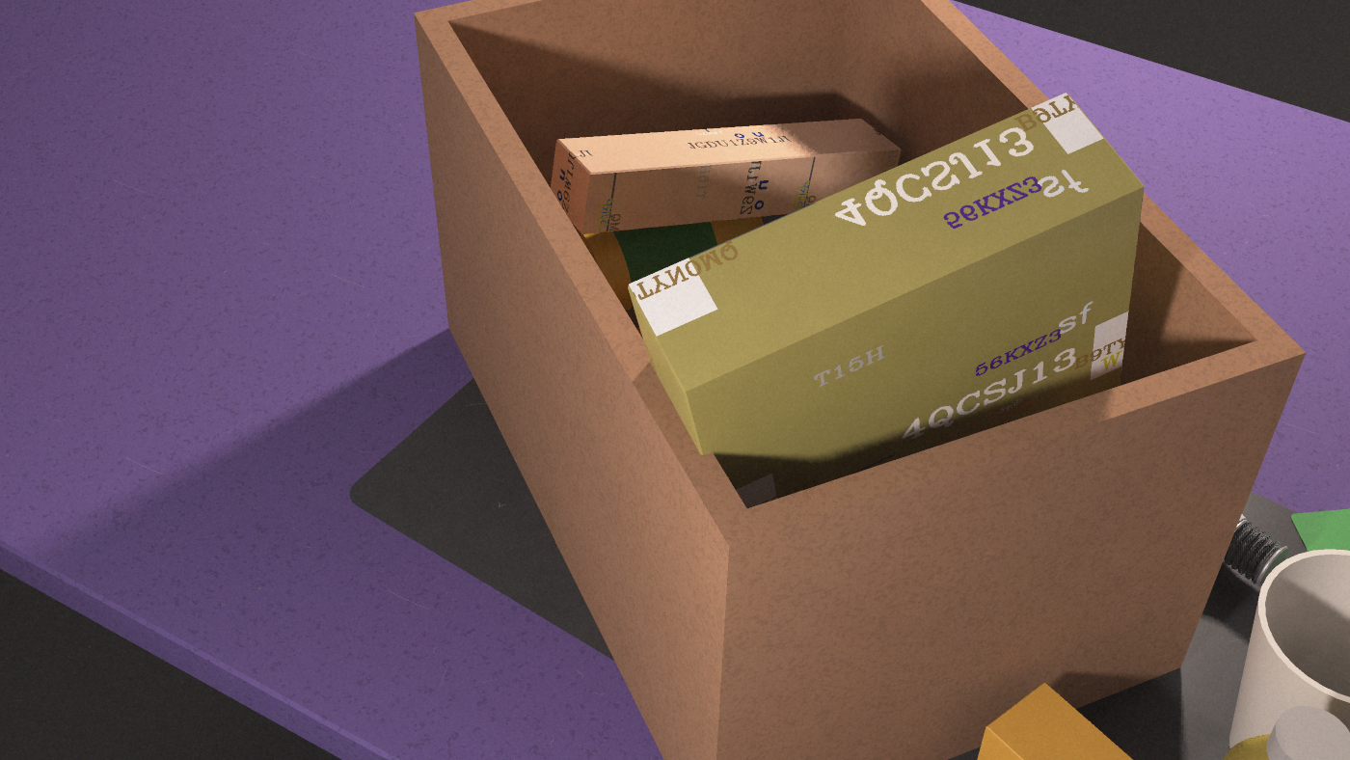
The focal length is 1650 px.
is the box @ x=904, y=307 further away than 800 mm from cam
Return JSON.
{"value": false}
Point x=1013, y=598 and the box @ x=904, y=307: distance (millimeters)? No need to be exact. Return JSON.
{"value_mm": 170}
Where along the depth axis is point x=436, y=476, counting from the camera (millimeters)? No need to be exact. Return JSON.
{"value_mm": 910}
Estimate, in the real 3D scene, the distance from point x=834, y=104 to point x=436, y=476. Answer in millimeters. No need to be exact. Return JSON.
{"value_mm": 324}
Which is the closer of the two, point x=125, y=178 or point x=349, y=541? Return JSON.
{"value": "point x=349, y=541"}
